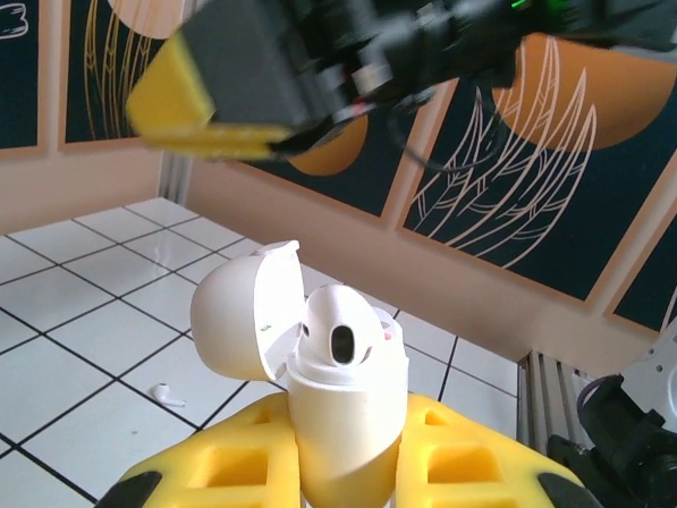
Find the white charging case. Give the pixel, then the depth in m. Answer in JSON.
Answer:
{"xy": [343, 406], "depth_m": 0.068}

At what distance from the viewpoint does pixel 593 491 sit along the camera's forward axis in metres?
0.42

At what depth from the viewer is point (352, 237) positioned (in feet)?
2.63

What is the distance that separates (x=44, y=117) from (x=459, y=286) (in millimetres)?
666

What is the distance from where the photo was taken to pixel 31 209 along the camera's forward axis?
63.1 centimetres

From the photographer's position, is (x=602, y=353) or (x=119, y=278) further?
(x=602, y=353)

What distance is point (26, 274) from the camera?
53.2 cm

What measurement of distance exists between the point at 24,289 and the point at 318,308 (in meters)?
0.56

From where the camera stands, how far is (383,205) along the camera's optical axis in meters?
0.77

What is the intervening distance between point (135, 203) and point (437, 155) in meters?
0.53

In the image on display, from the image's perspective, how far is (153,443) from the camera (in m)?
0.38

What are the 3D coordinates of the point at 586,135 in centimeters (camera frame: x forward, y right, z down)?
(63.5, 35.1, -16.8)

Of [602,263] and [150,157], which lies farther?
[150,157]

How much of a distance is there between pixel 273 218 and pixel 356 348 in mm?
791

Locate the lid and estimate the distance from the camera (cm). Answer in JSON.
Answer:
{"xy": [240, 315], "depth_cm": 7.2}

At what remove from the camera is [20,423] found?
1.189ft

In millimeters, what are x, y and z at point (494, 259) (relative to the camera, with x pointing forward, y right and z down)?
(727, 253, 8)

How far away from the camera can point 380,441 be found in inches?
2.80
